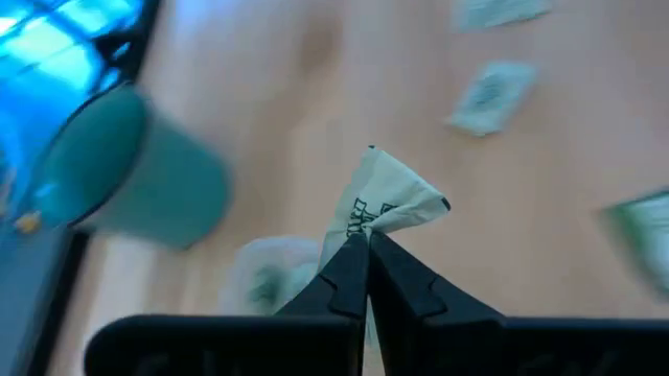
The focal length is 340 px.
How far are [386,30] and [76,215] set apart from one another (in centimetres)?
29.2

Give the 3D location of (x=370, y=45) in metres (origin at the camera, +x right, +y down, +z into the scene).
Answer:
(0.029, -0.130, 0.301)

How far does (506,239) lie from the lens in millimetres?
193

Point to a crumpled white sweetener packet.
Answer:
[389,204]

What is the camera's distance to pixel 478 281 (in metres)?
0.19

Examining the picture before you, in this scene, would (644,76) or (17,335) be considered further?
(17,335)

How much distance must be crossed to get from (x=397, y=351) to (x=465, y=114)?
0.19 m

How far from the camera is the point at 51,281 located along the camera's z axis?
0.33 meters

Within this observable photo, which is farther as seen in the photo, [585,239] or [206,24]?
[206,24]

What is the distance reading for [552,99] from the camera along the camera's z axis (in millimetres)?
213

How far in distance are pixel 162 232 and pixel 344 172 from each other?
145 mm

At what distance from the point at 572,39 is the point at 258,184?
0.25 meters

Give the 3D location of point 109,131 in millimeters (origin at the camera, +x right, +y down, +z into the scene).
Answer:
(-187, -50, 274)

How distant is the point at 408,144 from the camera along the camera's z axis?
0.24 meters

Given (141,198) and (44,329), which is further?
(44,329)

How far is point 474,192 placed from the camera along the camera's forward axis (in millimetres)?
211

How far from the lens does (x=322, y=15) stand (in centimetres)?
34.8

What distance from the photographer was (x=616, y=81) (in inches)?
7.92
